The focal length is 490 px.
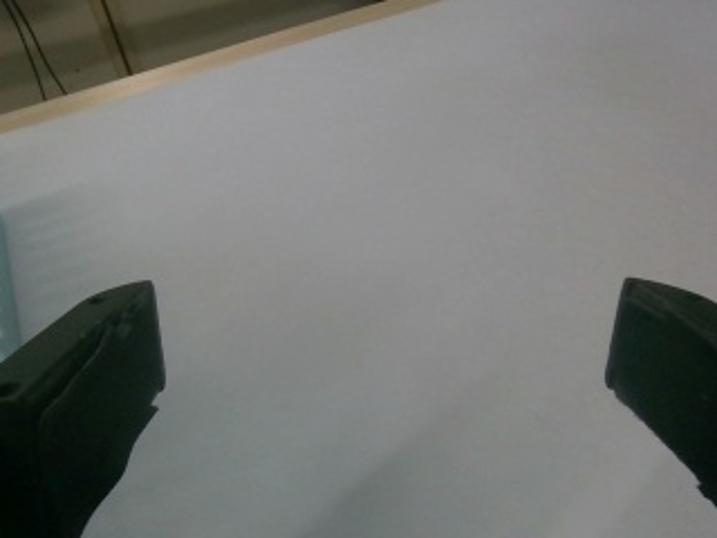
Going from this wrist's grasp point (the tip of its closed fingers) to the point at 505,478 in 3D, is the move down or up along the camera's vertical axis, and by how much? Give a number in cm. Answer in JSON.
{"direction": "down", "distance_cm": 5.7}

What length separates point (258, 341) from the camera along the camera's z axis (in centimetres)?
19.4

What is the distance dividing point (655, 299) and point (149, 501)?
150 millimetres

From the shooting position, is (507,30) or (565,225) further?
(507,30)

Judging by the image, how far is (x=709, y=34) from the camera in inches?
15.51

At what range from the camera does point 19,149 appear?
0.318 meters

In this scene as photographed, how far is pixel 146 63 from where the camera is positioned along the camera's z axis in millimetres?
1364

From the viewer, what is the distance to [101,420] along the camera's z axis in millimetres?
70

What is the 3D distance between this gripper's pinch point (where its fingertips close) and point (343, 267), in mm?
109

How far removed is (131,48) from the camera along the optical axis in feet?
4.315

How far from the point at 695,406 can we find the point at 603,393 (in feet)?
0.345

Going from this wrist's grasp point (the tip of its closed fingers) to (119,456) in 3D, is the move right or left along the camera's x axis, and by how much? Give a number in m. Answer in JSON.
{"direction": "left", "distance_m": 0.042}

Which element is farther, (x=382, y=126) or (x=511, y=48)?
(x=511, y=48)

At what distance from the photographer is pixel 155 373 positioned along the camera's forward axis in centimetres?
8.5

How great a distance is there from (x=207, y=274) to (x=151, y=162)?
0.117 m

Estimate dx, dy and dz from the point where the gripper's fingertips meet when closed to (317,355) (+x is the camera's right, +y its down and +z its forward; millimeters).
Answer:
(-21, 26, 74)

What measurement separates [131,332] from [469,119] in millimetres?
280

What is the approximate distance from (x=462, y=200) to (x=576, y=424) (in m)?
0.127

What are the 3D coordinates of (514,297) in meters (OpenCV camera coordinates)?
(0.064, 0.012, 0.205)

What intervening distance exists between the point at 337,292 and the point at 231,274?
51mm

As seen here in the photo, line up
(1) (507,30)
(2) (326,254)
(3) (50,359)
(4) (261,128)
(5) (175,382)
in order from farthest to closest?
(1) (507,30), (4) (261,128), (2) (326,254), (5) (175,382), (3) (50,359)

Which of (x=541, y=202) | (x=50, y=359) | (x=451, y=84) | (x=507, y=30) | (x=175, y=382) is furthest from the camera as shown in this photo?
(x=507, y=30)

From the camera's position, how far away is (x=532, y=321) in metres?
0.196

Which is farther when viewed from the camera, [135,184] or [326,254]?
[135,184]

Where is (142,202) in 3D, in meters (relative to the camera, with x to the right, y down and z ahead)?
(-0.122, -0.037, 0.268)

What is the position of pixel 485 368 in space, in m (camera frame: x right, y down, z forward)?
(0.046, 0.037, 0.181)

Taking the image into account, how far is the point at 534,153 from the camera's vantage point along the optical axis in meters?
0.284
